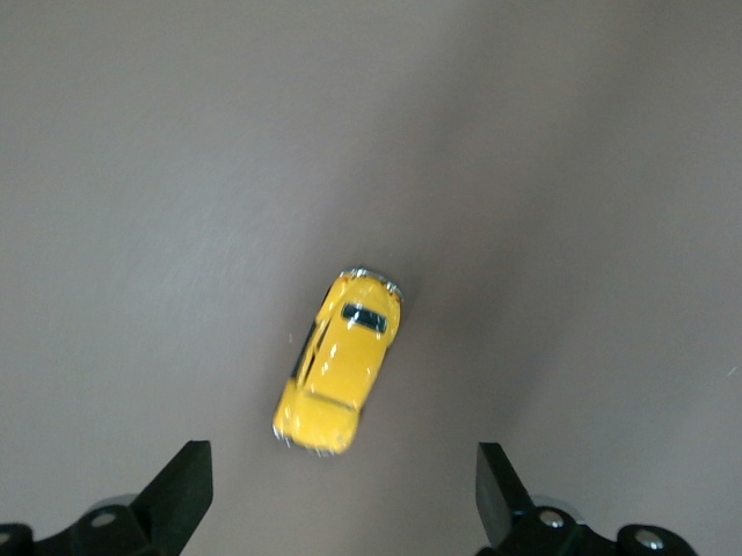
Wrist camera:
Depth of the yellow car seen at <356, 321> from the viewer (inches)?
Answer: approx. 9.5 inches
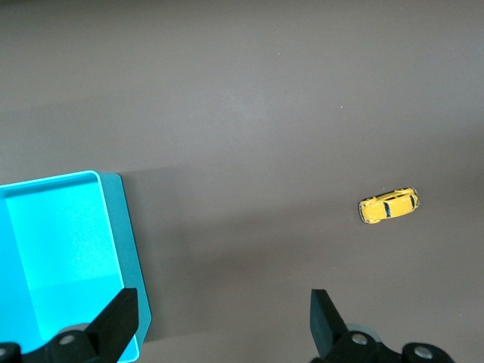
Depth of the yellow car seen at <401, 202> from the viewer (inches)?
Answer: approx. 20.8 inches
